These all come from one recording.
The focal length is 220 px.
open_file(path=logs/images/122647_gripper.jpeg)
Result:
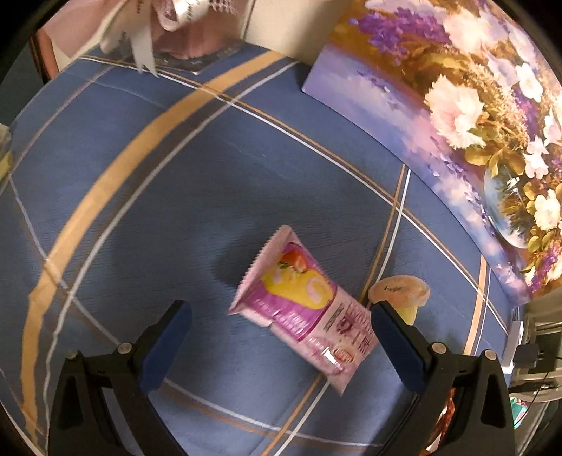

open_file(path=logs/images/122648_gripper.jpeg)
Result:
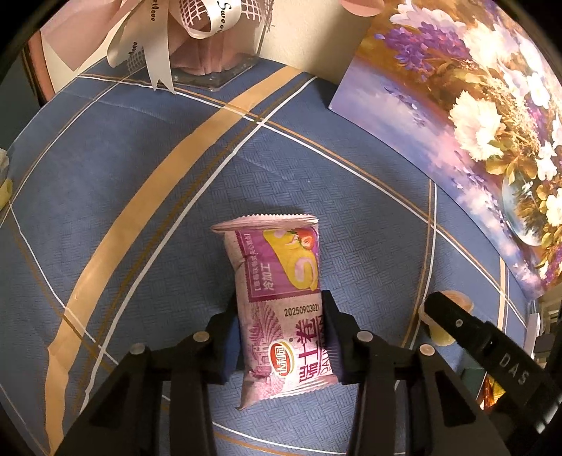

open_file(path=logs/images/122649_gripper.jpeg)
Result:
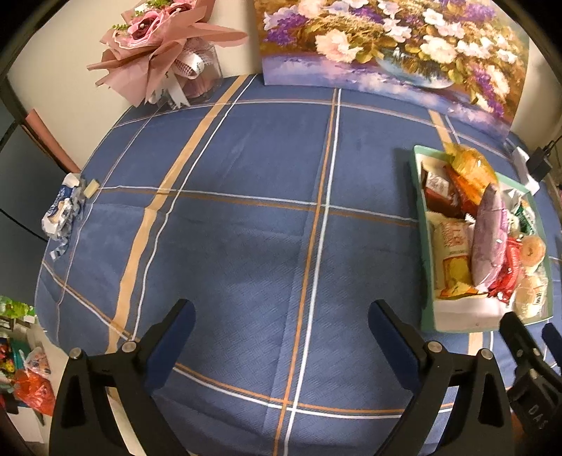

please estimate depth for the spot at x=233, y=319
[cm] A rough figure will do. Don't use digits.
Twenty centimetres.
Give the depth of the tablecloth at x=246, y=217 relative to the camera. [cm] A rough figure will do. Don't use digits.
Twenty-five centimetres.
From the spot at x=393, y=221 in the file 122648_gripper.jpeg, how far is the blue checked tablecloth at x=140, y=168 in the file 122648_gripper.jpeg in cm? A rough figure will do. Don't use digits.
Twenty-two centimetres.
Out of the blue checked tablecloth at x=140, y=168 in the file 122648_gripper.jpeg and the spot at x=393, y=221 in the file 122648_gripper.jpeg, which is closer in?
The blue checked tablecloth at x=140, y=168 in the file 122648_gripper.jpeg.
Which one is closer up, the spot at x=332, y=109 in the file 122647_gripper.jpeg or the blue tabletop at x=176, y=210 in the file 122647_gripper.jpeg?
The blue tabletop at x=176, y=210 in the file 122647_gripper.jpeg.
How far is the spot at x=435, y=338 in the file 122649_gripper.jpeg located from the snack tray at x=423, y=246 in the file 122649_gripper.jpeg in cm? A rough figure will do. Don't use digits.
Ten centimetres.
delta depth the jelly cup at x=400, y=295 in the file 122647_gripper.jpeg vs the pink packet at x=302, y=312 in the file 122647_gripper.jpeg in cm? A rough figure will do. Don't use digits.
Three centimetres.
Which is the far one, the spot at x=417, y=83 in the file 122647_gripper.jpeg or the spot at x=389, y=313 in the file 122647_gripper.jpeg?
The spot at x=417, y=83 in the file 122647_gripper.jpeg.
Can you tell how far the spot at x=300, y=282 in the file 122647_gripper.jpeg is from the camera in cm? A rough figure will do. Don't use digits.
Eleven centimetres.
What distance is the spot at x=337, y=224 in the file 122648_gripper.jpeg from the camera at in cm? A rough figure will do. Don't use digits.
Sixteen centimetres.
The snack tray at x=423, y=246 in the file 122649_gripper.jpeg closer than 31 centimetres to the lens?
Yes.
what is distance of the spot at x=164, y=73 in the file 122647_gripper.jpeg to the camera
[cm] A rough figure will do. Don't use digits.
Seventeen centimetres.
